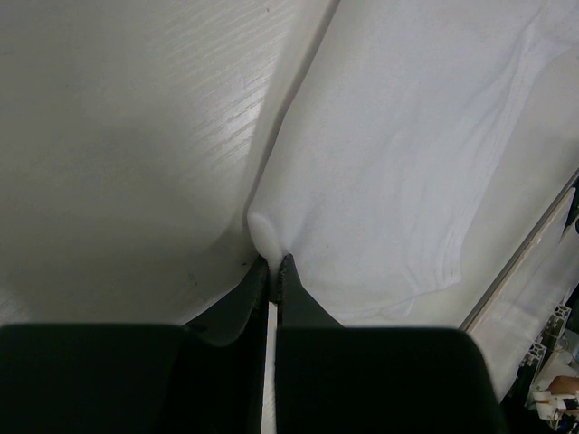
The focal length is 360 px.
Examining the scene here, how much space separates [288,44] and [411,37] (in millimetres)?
64

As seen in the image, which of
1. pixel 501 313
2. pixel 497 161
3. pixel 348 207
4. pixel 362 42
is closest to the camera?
pixel 362 42

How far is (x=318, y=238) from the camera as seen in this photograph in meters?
0.161

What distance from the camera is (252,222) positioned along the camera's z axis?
13.4cm

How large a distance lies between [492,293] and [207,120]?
0.403 metres

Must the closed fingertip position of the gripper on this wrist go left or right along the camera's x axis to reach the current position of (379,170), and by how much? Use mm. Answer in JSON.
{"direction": "right", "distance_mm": 49}

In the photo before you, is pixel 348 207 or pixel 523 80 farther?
pixel 523 80

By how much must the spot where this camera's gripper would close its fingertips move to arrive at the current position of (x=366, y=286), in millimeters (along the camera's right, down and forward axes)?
(50, 21, 52)

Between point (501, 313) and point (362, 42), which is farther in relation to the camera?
point (501, 313)

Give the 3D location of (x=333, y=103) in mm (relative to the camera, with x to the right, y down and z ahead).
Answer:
(17, -45, 135)

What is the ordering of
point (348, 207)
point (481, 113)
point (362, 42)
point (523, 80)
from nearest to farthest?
point (362, 42), point (348, 207), point (481, 113), point (523, 80)

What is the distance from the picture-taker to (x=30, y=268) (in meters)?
0.093

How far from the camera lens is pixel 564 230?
1.735 feet

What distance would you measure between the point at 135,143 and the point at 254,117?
0.131 ft

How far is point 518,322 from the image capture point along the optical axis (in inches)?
21.81

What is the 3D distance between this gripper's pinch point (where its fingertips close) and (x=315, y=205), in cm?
2.8

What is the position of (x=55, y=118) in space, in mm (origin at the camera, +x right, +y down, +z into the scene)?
(-56, -24, 84)

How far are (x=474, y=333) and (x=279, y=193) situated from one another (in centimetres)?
36.9

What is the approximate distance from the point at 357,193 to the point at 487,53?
0.114m

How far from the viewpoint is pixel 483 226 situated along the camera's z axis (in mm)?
304

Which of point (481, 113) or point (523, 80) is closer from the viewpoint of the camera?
point (481, 113)

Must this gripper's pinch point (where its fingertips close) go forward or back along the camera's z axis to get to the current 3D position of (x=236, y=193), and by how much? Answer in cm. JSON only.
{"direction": "back", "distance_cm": 2.3}

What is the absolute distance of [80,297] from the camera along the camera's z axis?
0.104 meters

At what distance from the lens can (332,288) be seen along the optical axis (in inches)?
7.15

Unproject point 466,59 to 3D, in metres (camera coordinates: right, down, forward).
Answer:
(0.092, -0.084, 0.182)

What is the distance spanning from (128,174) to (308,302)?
62 mm

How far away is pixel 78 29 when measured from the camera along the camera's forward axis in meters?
0.081
